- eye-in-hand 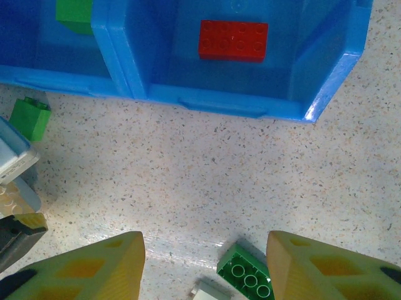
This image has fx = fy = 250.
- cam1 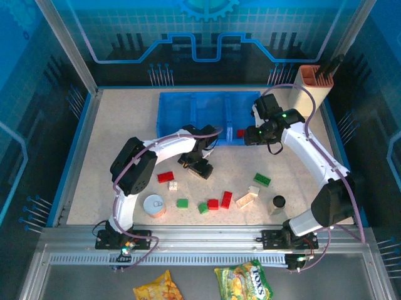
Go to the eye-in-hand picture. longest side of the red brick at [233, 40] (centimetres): 6.4
